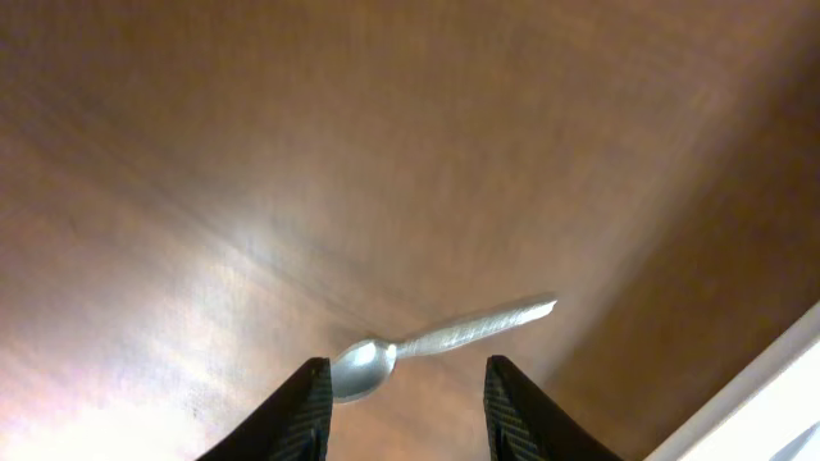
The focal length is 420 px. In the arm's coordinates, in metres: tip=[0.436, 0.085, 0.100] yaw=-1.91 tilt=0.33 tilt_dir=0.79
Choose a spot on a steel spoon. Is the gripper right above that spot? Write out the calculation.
Steel spoon: pixel (363, 365)
Going straight down, the gripper lands at: (479, 233)
Error right in the image: about -0.063 m
Error up in the image: about -0.090 m
Image right, in the arm's axes = (cos(yaw), sin(yaw)) = (cos(-1.91), sin(-1.91)) = (-0.333, -0.943)
Image up, in the arm's axes = (-sin(yaw), cos(yaw)) = (0.943, -0.333)
Move = error right * image right + error up * image up = -0.063 * (-0.333, -0.943) + (-0.090) * (0.943, -0.333) = (-0.064, 0.089) m
Goal = tip + move = (0.436, 0.085) + (-0.064, 0.089) = (0.372, 0.174) m
Length of the move = sqrt((-0.064)^2 + 0.089^2) = 0.110 m
Lined up (within 0.02 m)? 0.110 >= 0.02, so no
